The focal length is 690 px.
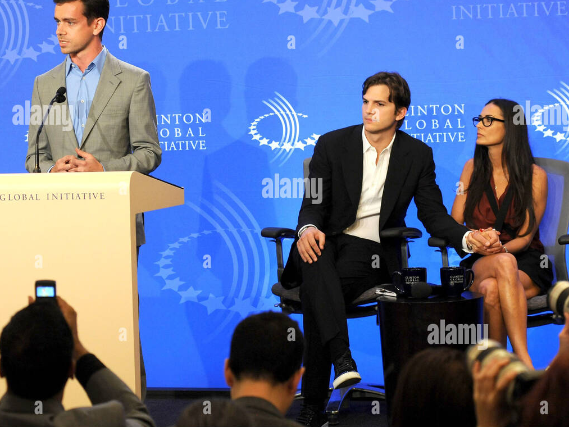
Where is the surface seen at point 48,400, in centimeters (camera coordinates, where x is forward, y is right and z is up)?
(144, -49, -39)

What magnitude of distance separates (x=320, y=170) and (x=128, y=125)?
0.99 metres

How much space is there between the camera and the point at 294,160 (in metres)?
4.25

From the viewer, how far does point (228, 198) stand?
14.2 ft

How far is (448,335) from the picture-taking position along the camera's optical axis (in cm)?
276

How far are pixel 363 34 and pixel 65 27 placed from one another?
1863 mm

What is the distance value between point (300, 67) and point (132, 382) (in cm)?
260

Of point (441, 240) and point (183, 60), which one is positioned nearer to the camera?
point (441, 240)

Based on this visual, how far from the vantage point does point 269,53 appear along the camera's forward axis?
4254mm

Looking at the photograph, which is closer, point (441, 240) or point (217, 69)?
point (441, 240)

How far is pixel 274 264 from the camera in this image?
4.29m

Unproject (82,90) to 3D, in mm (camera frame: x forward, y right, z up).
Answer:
(3123, -917, 557)

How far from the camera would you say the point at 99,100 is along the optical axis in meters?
3.03

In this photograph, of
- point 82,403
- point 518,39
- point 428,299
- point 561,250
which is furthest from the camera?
point 518,39

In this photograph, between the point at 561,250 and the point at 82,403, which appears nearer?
the point at 82,403

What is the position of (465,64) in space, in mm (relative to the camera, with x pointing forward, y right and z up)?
(4069, 1076, 887)

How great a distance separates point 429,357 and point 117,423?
0.59 metres

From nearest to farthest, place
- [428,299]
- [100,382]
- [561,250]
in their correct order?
[100,382], [428,299], [561,250]

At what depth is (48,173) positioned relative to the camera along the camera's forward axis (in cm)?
221

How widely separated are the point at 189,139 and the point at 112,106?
1.32m

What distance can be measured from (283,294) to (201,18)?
6.50 ft

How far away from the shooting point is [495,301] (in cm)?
303

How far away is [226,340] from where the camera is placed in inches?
168
